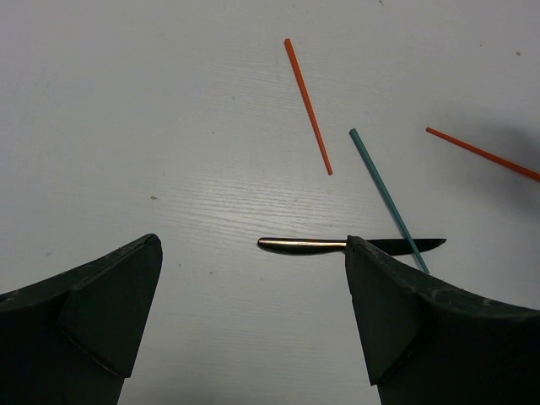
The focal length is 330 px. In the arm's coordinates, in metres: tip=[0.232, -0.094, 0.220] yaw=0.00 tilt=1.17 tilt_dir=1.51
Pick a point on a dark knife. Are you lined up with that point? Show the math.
Dark knife: pixel (280, 245)
Where the gripper would land if it went straight down: (233, 276)
Gap right in the image ~ 0.049 m
Gap up in the image ~ 0.034 m
Image right, in the arm's axes = (cos(yaw), sin(yaw)) = (cos(0.00), sin(0.00)) = (1.000, 0.000)
Image up, in the arm's axes = (-sin(yaw), cos(yaw)) = (0.000, 1.000)
Move = gap right * image right + gap up * image up = 0.049 * (1.000, 0.000) + 0.034 * (0.000, 1.000) = (0.049, 0.034) m
New position = tip + move = (0.232, -0.094) + (0.049, 0.034) = (0.281, -0.060) m
Length of the move = sqrt(0.049**2 + 0.034**2) = 0.060 m
Lined up (within 0.02 m)? 0.060 >= 0.02, so no
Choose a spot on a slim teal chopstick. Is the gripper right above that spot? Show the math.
Slim teal chopstick: pixel (360, 147)
Where the gripper would land if it went straight down: (233, 276)
Gap right in the image ~ 0.148 m
Gap up in the image ~ 0.153 m
Image right, in the arm's axes = (cos(yaw), sin(yaw)) = (cos(0.00), sin(0.00)) = (1.000, 0.000)
Image up, in the arm's axes = (-sin(yaw), cos(yaw)) = (0.000, 1.000)
Move = gap right * image right + gap up * image up = 0.148 * (1.000, 0.000) + 0.153 * (0.000, 1.000) = (0.148, 0.153) m
New position = tip + move = (0.232, -0.094) + (0.148, 0.153) = (0.380, 0.059) m
Length of the move = sqrt(0.148**2 + 0.153**2) = 0.213 m
Lined up (within 0.02 m)? 0.213 >= 0.02, so no
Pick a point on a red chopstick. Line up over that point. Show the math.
Red chopstick: pixel (494, 158)
Where the gripper would land if it went straight down: (233, 276)
Gap right in the image ~ 0.322 m
Gap up in the image ~ 0.148 m
Image right, in the arm's axes = (cos(yaw), sin(yaw)) = (cos(0.00), sin(0.00)) = (1.000, 0.000)
Image up, in the arm's axes = (-sin(yaw), cos(yaw)) = (0.000, 1.000)
Move = gap right * image right + gap up * image up = 0.322 * (1.000, 0.000) + 0.148 * (0.000, 1.000) = (0.322, 0.148) m
New position = tip + move = (0.232, -0.094) + (0.322, 0.148) = (0.554, 0.054) m
Length of the move = sqrt(0.322**2 + 0.148**2) = 0.354 m
Lined up before the move (within 0.02 m)? 0.354 >= 0.02, so no
